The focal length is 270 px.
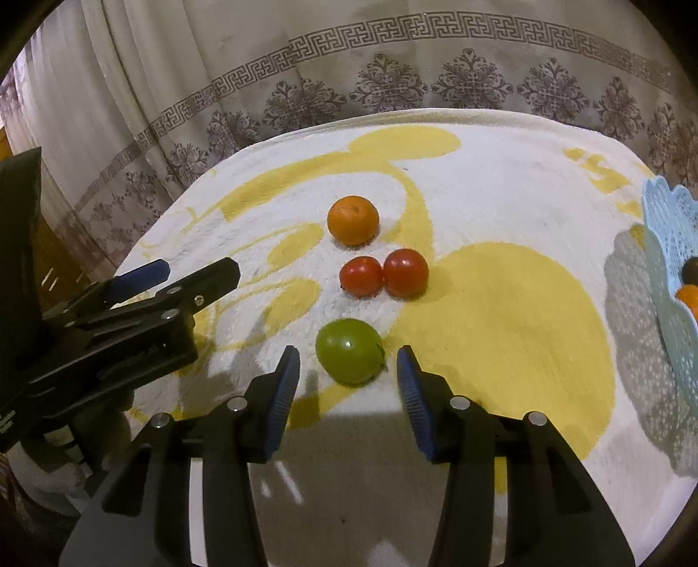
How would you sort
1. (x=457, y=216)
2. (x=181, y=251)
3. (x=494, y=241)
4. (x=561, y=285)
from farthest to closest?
(x=181, y=251)
(x=457, y=216)
(x=494, y=241)
(x=561, y=285)

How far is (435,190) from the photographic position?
0.736 feet

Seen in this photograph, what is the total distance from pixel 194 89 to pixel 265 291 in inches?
21.36

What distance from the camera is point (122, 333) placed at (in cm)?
7.0

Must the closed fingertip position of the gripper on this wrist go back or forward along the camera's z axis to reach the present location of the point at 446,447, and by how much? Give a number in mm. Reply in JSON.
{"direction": "back", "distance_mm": 68}

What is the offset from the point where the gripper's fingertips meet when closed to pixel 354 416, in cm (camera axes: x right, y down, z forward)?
(0.3, 3.2, 0.1)

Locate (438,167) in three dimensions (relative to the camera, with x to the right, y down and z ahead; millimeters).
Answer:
(96, -122, 246)

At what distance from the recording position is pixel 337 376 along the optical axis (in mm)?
132

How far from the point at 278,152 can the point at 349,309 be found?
1.080 feet

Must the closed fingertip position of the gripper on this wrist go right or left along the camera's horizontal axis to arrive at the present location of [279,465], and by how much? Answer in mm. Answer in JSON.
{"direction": "left", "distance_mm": 38}

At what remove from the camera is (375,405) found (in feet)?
0.43

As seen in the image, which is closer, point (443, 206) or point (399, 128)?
point (443, 206)

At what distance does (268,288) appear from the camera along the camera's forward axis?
8.15 inches

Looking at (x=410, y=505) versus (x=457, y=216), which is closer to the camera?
(x=410, y=505)

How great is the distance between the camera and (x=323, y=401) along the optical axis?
139 millimetres

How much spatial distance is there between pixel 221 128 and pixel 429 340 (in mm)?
635

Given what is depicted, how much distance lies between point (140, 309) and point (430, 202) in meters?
0.22

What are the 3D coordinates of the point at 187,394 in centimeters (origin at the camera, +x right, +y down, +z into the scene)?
(-11.8, 8.1, 16.3)

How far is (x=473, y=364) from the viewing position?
0.415 feet

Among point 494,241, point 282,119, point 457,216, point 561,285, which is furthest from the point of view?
point 282,119

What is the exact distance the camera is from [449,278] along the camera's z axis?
0.540ft

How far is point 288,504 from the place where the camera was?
104 mm

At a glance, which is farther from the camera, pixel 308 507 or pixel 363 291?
pixel 363 291

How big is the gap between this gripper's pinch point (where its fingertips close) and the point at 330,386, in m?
0.03

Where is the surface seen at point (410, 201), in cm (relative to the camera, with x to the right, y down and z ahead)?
(5.7, -7.5, 22.4)

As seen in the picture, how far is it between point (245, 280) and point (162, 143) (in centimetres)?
53.9

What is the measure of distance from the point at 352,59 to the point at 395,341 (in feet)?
1.54
